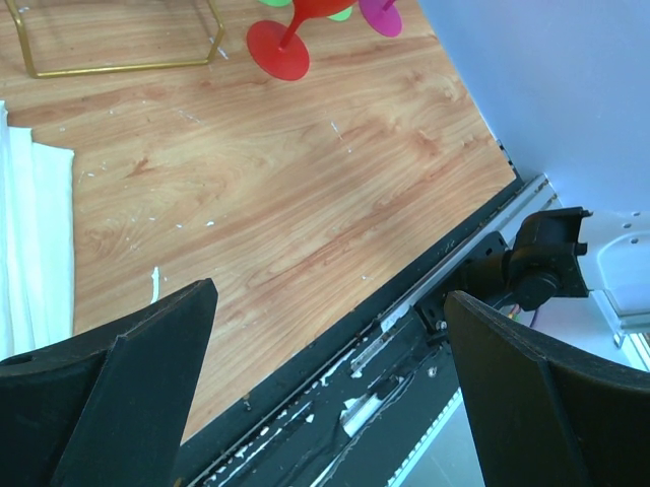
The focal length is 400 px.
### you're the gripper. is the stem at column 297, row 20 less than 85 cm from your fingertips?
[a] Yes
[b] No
[a]

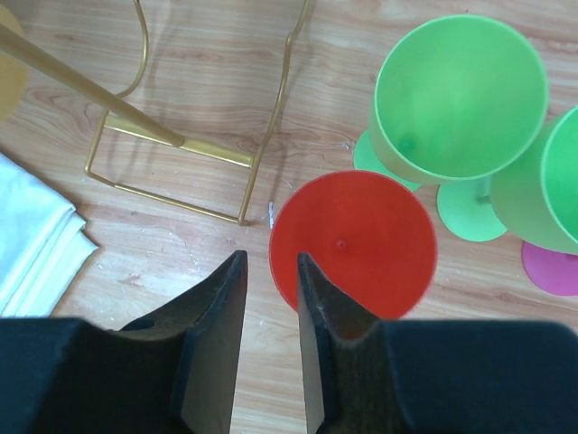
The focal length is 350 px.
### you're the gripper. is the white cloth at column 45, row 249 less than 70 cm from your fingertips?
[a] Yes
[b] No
[a]

